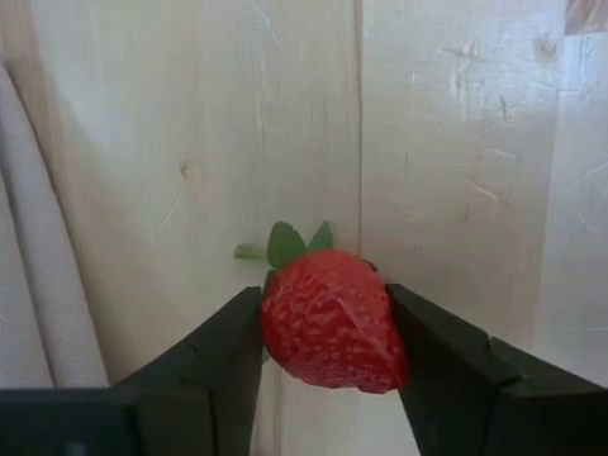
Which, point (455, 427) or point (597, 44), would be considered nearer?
point (455, 427)

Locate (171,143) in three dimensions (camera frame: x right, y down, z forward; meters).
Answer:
(-0.038, -0.024, 0.116)

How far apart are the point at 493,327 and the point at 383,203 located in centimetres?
4.3

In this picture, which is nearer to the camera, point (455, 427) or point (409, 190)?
point (455, 427)

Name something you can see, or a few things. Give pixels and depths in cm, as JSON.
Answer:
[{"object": "red strawberry", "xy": [331, 317], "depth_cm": 8.8}]

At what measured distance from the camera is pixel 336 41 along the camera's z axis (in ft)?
0.336

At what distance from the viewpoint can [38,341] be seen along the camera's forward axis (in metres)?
0.117

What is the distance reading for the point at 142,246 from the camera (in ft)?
0.410

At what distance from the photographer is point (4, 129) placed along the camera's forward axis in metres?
0.119

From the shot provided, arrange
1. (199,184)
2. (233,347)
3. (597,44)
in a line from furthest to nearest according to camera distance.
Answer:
1. (199,184)
2. (597,44)
3. (233,347)

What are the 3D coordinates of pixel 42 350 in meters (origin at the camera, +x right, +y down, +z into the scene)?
(-0.077, 0.036, 0.117)

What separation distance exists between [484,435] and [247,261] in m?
0.074

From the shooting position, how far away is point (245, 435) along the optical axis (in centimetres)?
8.2

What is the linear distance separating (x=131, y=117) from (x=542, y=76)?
0.107m

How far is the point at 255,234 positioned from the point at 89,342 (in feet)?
0.212

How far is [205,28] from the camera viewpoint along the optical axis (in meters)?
0.108

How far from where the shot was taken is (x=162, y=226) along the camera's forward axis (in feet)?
0.401

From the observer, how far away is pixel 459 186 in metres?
0.104
